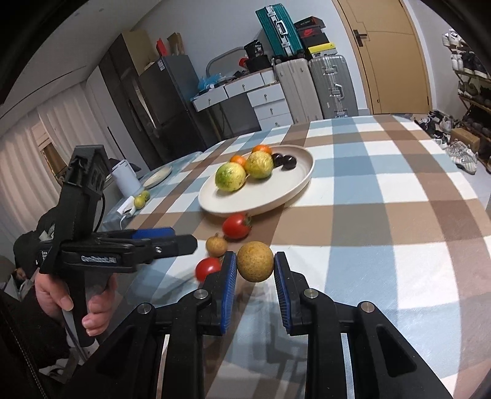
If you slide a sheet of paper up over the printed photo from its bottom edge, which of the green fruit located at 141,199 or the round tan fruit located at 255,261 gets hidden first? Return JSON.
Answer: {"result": "the round tan fruit"}
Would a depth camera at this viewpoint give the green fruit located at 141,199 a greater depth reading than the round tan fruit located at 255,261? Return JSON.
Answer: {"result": "yes"}
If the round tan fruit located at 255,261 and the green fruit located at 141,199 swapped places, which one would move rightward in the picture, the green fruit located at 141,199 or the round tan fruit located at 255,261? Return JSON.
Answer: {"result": "the green fruit"}
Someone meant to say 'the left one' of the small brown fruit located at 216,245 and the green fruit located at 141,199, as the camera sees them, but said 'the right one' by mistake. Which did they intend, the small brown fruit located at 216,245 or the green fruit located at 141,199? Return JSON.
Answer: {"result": "the green fruit"}
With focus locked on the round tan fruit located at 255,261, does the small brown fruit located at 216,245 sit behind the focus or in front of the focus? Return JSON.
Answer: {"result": "behind the focus"}
